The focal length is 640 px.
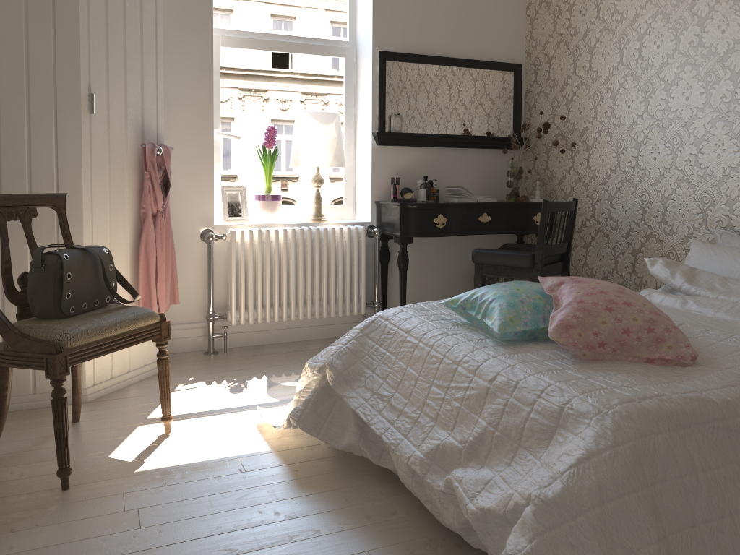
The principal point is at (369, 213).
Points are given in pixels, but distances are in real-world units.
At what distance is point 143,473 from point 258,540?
58 cm

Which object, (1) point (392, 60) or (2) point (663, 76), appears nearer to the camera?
(2) point (663, 76)

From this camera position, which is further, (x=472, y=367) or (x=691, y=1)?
(x=691, y=1)

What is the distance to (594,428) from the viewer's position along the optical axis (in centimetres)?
122

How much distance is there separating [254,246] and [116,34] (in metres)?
1.31

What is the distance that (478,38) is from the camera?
164 inches

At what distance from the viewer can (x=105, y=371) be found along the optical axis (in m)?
2.82

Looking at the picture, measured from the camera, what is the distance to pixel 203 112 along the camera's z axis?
3486 millimetres

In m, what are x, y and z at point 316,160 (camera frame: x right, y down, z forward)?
(-0.31, -0.31, 3.69)

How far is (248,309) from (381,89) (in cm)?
153

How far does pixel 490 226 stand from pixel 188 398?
77.8 inches

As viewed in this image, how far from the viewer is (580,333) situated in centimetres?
158

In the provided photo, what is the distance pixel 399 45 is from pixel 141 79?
1620 mm

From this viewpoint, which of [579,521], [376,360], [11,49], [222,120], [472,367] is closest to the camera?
[579,521]

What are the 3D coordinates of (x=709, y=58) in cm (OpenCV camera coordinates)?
(161, -73, 302)

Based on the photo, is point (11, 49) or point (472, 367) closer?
point (472, 367)

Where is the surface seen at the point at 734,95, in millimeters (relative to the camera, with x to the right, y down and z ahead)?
(1661, -539, 2905)

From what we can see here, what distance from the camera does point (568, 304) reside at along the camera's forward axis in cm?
166

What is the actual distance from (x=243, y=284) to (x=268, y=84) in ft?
4.09

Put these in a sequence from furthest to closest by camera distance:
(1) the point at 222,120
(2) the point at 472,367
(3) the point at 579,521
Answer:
(1) the point at 222,120
(2) the point at 472,367
(3) the point at 579,521

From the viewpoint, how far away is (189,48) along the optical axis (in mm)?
3442

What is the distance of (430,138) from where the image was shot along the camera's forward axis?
3994mm

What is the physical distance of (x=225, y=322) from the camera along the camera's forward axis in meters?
3.57
